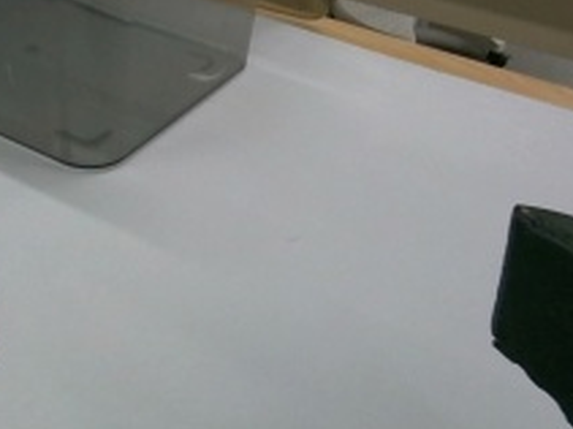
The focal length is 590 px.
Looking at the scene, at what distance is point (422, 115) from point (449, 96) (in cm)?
3.7

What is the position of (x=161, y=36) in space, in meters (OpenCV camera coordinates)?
(-0.056, -0.079, 0.255)

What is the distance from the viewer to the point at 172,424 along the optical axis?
172 millimetres

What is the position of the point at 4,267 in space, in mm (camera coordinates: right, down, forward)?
(-103, 20, 204)

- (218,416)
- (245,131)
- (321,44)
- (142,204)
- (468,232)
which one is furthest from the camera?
(321,44)

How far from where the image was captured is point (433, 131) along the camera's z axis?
1.126 feet

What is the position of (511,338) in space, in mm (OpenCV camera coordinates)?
(35, 20, 102)

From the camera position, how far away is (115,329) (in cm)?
19.4

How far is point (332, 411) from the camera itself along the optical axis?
0.188 meters

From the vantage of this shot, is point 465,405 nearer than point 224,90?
Yes

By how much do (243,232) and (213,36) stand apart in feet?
0.388

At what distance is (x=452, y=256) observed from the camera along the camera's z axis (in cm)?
25.9

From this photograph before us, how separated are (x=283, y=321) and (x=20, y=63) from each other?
15.0 cm

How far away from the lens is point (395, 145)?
1.061 ft

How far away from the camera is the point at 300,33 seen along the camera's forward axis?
1.389ft

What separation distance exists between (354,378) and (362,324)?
2.5 cm

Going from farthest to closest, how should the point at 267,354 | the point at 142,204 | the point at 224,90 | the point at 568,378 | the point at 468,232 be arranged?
1. the point at 224,90
2. the point at 468,232
3. the point at 142,204
4. the point at 267,354
5. the point at 568,378

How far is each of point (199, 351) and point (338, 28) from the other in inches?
13.86

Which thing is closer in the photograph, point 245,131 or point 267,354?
point 267,354

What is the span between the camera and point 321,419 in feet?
0.608

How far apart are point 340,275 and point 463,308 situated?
4.6 cm

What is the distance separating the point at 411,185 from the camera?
29.7cm

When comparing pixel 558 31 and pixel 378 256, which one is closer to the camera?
pixel 378 256
